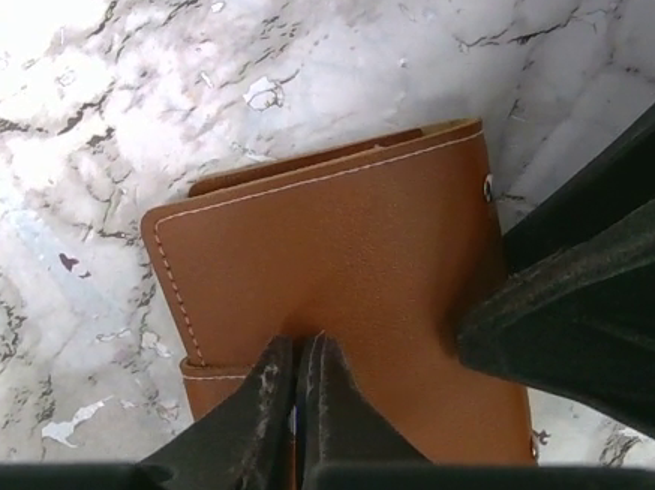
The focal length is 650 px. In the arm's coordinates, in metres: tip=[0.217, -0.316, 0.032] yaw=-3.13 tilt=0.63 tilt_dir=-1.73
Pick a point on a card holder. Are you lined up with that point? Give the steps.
Card holder: at (355, 246)
Where the gripper would land if lowered straight down: (298, 323)
Gap right in the image: about 0.011 m
Gap up in the image: about 0.025 m
Image right, in the arm's axes = (cos(yaw), sin(yaw)) = (cos(-3.13), sin(-3.13)) = (-1.000, -0.012)
Image up, in the arm's axes = (-sin(yaw), cos(yaw)) = (0.012, -1.000)
Move = gap right * image right + gap up * image up = 0.011 * (-1.000, -0.012) + 0.025 * (0.012, -1.000) = (-0.011, -0.025) m
New position = tip + move = (0.217, -0.316) + (-0.011, -0.025) = (0.206, -0.341) m
Distance to move = sqrt((-0.011)^2 + (-0.025)^2) = 0.027 m
Lined up (within 0.02 m)? 0.027 >= 0.02, so no
